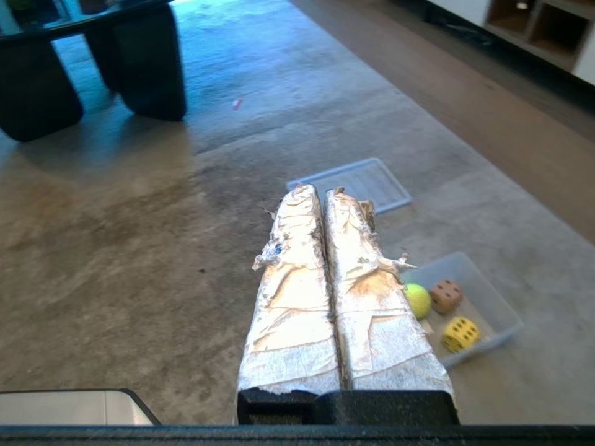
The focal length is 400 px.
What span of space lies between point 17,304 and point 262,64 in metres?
1.162

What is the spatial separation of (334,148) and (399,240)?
0.371 meters

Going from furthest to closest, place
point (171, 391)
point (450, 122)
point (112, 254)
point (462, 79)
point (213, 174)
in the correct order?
1. point (462, 79)
2. point (450, 122)
3. point (213, 174)
4. point (112, 254)
5. point (171, 391)

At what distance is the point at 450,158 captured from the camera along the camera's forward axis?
3.675ft

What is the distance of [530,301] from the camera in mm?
815

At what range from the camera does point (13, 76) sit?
3.639ft

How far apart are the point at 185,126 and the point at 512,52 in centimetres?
126.0

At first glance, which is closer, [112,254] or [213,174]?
[112,254]

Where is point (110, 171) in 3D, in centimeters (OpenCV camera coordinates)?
(-55.0, -14.9, 114.1)

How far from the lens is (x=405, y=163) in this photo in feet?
3.654

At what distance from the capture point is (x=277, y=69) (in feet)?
4.951

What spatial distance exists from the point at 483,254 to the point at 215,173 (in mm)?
715

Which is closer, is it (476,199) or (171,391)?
(171,391)

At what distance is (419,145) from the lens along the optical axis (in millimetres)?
1168

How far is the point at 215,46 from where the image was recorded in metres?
1.665

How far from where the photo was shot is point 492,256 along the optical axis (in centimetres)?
89.3

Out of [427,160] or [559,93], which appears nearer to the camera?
[427,160]

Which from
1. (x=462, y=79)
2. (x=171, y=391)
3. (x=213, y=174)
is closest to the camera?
(x=171, y=391)

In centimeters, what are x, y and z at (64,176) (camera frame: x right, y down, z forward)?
(-68.3, -13.5, 113.7)

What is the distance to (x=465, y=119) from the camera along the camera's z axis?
1.252m

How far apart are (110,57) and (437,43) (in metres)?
1.226

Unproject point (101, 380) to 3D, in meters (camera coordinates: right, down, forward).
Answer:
(-0.373, 0.299, 0.738)

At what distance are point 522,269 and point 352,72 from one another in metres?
0.938
